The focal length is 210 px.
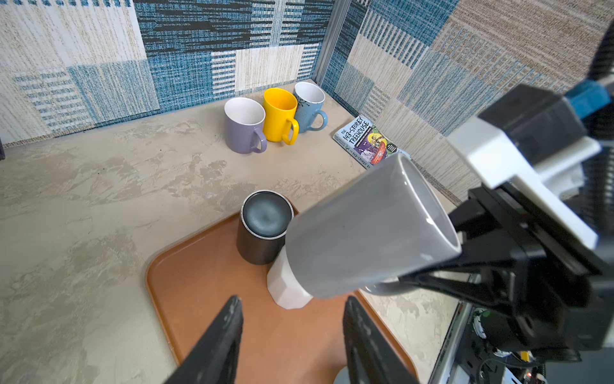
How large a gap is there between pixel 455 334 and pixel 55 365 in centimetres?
59.2

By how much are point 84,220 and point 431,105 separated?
0.806 metres

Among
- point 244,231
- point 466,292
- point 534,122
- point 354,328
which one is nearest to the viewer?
point 354,328

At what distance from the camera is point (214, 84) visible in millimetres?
587

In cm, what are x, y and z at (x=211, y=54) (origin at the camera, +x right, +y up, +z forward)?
(-20.6, 30.1, 53.3)

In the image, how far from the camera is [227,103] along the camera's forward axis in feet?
1.505

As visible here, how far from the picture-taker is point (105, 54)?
0.400 metres

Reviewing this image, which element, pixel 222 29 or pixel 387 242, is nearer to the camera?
pixel 387 242

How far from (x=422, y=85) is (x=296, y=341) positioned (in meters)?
0.658

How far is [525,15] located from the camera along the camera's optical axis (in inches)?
16.71

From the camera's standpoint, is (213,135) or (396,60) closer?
(213,135)

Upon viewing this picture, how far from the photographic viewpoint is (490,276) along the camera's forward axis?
16.0 cm

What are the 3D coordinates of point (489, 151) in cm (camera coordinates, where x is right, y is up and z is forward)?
(10.8, 1.7, 11.9)

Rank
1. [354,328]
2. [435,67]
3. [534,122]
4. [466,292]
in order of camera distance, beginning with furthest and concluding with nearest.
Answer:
1. [435,67]
2. [466,292]
3. [534,122]
4. [354,328]

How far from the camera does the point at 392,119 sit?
0.699m

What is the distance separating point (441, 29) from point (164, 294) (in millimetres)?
773

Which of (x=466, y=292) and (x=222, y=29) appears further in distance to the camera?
(x=222, y=29)

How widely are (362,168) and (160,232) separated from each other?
48.5 cm

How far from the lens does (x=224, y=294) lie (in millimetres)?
331

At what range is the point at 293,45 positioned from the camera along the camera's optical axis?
678mm

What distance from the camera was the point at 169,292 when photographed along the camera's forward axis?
0.314 meters

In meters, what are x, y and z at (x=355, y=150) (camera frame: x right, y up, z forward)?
(0.167, 0.091, 0.598)

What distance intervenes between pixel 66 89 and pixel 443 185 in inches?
36.75
